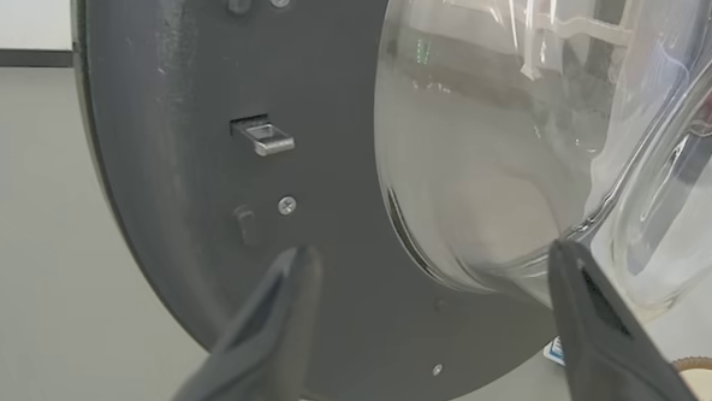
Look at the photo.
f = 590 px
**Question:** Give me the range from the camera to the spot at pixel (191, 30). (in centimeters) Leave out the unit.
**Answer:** 14.9

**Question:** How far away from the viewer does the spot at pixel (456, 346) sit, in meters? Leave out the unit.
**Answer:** 0.299

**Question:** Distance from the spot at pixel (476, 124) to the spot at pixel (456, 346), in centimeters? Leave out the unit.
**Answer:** 13.6

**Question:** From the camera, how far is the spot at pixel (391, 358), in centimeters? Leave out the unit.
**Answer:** 27.0

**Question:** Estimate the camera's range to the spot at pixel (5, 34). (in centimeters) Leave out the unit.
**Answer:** 135.3

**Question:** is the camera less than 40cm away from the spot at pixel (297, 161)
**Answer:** Yep

